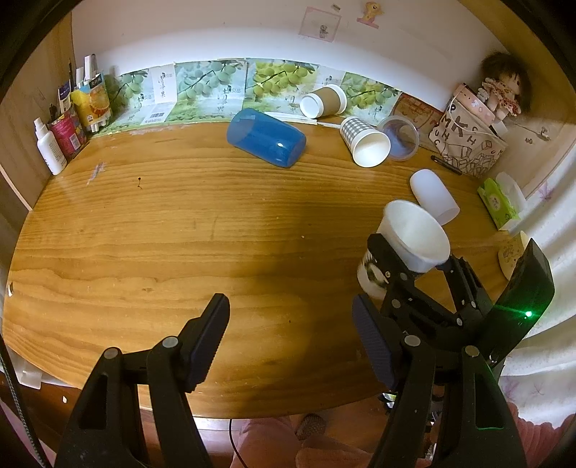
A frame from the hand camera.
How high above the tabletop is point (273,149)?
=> 3.4 centimetres
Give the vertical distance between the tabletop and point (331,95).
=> 5.9 centimetres
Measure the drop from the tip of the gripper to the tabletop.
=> 9.0 centimetres
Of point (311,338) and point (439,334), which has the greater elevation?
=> Point (439,334)
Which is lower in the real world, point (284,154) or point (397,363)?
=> Point (284,154)
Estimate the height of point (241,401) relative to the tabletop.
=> 0.0 centimetres
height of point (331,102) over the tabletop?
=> 4.8 centimetres
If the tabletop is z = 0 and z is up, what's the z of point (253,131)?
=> 4.6 centimetres
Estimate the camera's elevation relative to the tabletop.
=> 21.9 centimetres
